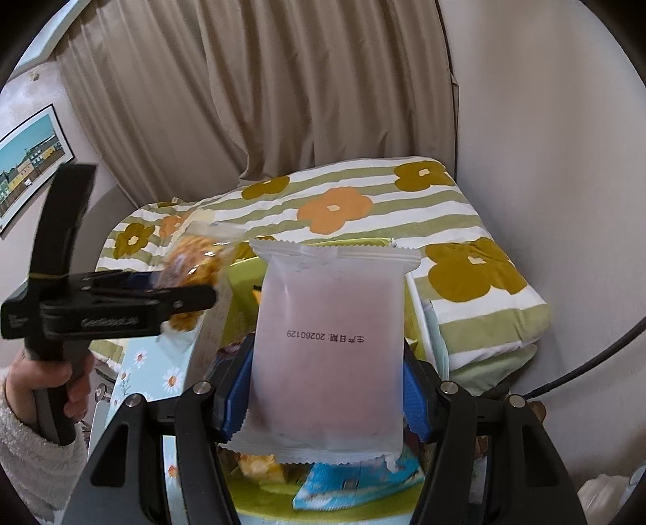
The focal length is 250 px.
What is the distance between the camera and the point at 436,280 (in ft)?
1.743

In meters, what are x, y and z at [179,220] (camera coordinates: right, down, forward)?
(-0.845, -0.300, 1.236)

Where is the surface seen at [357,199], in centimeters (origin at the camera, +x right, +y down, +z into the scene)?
(12.8, -27.6, 90.1)

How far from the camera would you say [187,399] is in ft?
0.216

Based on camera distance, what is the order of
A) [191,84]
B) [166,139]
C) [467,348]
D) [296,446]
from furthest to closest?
[166,139] → [191,84] → [467,348] → [296,446]

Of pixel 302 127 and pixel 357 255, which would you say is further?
pixel 302 127

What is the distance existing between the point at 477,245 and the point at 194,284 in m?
0.660

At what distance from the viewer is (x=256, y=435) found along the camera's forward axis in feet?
0.283

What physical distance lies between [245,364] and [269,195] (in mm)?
1103

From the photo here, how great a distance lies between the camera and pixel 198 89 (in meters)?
0.965

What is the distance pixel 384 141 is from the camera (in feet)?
3.953

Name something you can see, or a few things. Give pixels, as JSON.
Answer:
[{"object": "blue-and-white packet", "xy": [355, 483]}]

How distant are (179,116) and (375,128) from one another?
1.143m

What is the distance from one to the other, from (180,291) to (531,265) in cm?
95.0

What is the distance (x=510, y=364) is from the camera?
0.434 metres

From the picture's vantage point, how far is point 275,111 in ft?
3.451

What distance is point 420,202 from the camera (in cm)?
79.4

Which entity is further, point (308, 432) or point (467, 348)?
point (467, 348)
